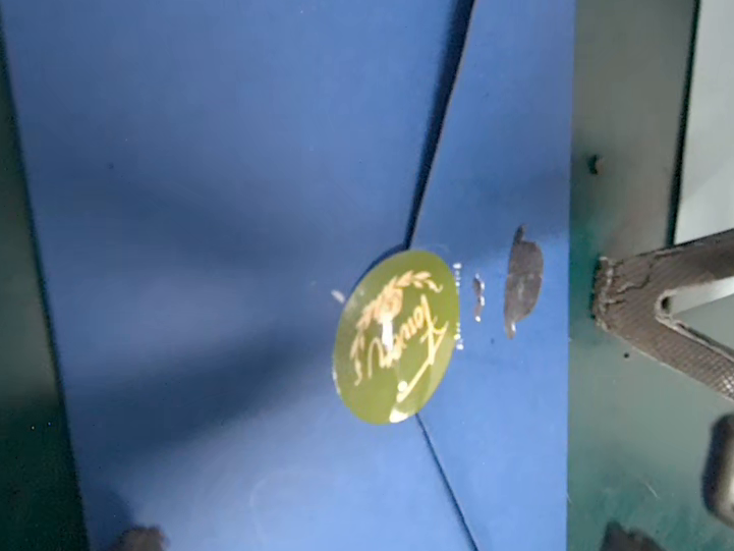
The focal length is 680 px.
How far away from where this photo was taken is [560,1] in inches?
5.33

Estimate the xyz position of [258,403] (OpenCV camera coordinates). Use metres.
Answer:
(-0.017, 0.018, 0.111)

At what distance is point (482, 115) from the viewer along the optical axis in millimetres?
128

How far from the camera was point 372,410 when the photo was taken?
0.127m

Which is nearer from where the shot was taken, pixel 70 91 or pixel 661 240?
pixel 70 91

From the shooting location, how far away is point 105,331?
3.61 inches

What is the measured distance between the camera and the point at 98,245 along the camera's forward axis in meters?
0.088

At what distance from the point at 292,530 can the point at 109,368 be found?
1.79 inches

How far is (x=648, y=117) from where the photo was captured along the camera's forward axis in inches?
6.70

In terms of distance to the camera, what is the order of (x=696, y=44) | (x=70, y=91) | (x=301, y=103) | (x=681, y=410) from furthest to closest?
(x=681, y=410) → (x=696, y=44) → (x=301, y=103) → (x=70, y=91)

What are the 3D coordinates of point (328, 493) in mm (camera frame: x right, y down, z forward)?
(-7, 34, 125)

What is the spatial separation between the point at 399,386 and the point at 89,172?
6.8cm

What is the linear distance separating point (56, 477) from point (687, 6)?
17.2 centimetres

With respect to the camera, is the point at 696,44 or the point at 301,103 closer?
the point at 301,103

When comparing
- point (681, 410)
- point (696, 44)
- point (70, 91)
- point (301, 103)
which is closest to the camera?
point (70, 91)

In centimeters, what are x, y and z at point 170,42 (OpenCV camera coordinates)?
(-2.6, -2.9, 8.7)

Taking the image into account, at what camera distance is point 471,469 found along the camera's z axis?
0.496ft

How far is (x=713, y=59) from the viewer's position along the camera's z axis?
0.184m

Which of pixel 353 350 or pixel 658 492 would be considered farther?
pixel 658 492

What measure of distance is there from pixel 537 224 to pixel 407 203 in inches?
1.54

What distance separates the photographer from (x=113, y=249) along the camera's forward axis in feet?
0.294

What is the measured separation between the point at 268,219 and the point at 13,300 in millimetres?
35
